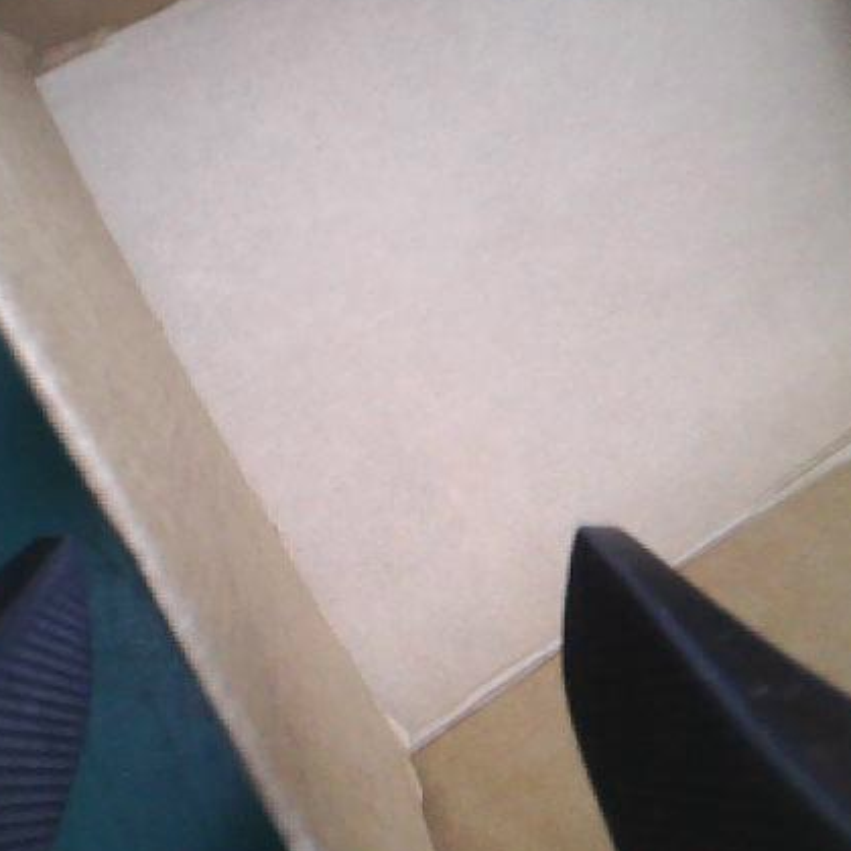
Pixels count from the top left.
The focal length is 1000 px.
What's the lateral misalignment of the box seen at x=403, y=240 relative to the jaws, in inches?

right 0.8

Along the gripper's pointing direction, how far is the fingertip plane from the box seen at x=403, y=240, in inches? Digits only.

5.1

